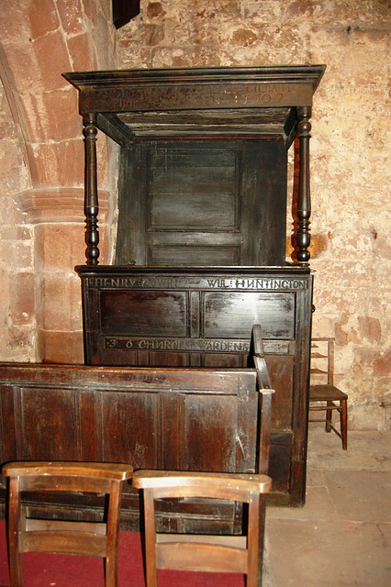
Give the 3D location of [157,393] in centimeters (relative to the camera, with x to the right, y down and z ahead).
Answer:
(-17, 44, 157)

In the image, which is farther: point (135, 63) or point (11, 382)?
point (135, 63)

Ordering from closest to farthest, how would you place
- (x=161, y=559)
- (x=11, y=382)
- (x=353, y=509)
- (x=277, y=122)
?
(x=161, y=559), (x=11, y=382), (x=353, y=509), (x=277, y=122)

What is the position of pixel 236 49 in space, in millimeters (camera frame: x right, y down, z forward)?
(348, -2085, 3037)

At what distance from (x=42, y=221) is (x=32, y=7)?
1.47 meters

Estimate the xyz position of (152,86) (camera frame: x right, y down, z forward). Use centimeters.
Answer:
(-26, -127, 218)

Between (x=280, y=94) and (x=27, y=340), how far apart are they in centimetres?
272

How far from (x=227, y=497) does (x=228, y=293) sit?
1387 millimetres

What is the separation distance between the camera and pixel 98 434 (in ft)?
5.23

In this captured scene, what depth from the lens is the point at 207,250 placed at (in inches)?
124

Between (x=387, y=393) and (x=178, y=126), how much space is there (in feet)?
9.57

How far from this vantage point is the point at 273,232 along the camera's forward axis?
10.1 ft

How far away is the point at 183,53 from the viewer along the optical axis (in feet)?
10.1

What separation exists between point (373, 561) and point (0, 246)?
334 centimetres

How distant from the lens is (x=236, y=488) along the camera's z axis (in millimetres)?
1034

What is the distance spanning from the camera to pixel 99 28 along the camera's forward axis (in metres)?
2.77

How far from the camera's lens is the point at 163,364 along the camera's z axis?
240 cm

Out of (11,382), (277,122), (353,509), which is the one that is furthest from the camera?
(277,122)

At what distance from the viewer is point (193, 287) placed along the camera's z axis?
2.31 m

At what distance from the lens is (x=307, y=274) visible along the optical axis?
2.17 meters

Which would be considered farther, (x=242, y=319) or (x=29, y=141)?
(x=29, y=141)

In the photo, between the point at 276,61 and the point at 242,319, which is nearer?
the point at 242,319

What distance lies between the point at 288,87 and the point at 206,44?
54.6 inches
